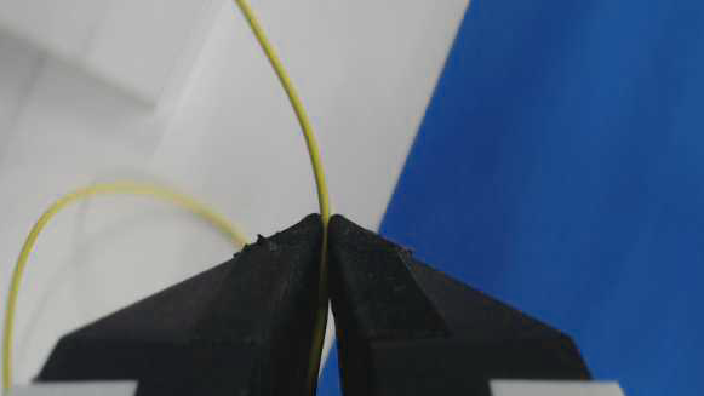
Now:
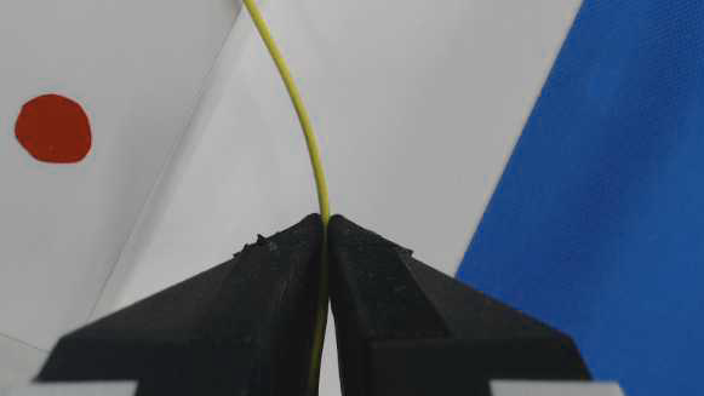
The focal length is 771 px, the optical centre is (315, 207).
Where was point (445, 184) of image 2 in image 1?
[423, 12]
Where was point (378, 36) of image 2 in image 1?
out of view
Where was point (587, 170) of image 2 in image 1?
[527, 17]
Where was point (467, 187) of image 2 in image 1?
[440, 15]
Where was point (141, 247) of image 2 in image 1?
[200, 44]
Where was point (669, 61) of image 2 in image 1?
out of view
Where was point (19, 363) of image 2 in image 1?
[110, 125]
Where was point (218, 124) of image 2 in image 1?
out of view
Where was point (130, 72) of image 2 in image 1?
out of view
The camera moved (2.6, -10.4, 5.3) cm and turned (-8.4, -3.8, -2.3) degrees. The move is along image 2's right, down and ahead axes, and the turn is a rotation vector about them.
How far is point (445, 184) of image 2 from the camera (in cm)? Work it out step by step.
Match in image 1: (423, 12)
Lens distortion: small
Corrected for the turn = (423, 12) rotated by (8.4, 3.8, 2.3) degrees = (493, -111)
Disparity in y = -111 - 184 = -295 px
Pixels from centre = -111 - 207 = -318 px
Depth = (focal length * move down - pixels from centre * move ahead) / disparity = (771 * (-10.4) - (-318) * 5.3) / (-295) = (-8018.4 - (-1685.4)) / (-295) = -6333 / (-295) = 21.5 cm
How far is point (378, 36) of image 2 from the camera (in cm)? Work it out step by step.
Match in image 1: out of view, so can't triangulate
Depth: about 20.7 cm
